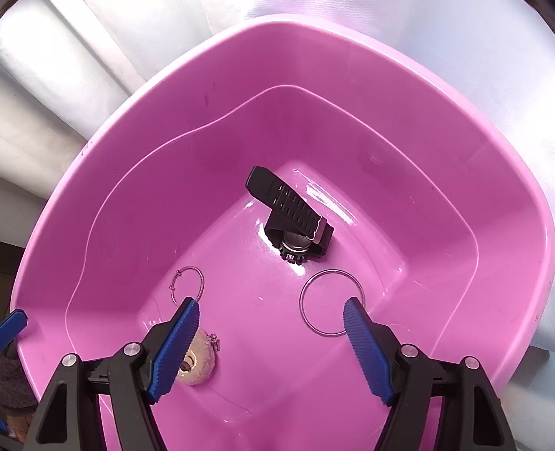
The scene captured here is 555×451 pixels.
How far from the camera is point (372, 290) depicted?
0.792 ft

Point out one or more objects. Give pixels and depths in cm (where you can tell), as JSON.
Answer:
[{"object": "black watch", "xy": [293, 222], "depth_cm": 18.5}, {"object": "larger silver ring", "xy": [330, 303]}, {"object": "thin hoop earring", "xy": [188, 284]}, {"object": "pink plastic tub", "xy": [501, 199]}, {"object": "round plush face charm", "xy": [203, 363], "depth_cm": 20.8}]

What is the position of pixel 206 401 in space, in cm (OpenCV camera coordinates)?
(-8.9, 22.0, 22.7)

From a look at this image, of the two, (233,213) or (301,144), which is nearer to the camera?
(301,144)

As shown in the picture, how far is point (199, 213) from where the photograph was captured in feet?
0.800

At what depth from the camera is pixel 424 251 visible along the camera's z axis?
0.197 meters

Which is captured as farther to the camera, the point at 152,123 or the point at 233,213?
the point at 233,213

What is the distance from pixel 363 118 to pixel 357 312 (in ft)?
0.440

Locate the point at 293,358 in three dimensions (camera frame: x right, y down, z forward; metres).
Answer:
(0.018, 0.147, 0.233)

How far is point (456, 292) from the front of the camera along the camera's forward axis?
129mm

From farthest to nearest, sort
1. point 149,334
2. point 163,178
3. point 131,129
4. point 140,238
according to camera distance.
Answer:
point 140,238 → point 163,178 → point 131,129 → point 149,334

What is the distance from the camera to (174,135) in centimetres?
15.5

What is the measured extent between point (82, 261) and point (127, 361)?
0.497 feet

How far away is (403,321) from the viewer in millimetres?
166

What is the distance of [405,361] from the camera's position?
62 millimetres

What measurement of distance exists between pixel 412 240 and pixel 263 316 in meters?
0.179

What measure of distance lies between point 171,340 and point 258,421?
218 mm

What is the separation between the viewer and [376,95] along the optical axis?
5.01 inches
